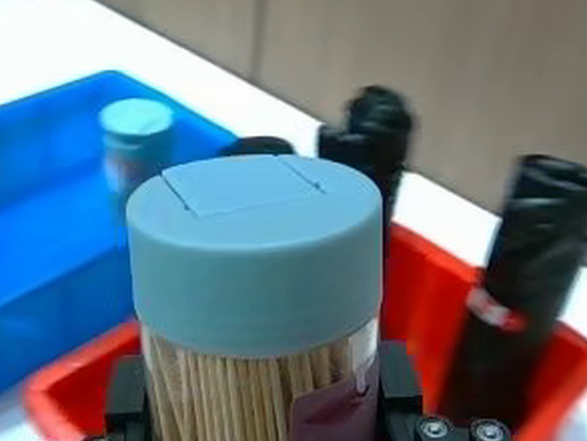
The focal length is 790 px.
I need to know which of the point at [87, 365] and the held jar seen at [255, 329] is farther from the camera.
the point at [87, 365]
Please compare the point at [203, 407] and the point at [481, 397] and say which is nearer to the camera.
the point at [203, 407]
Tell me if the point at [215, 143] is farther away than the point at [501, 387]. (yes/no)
yes
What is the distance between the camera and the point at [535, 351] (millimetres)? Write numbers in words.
four hundred three millimetres
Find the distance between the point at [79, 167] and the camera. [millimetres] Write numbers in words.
six hundred three millimetres
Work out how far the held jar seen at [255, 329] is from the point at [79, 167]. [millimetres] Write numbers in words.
five hundred six millimetres
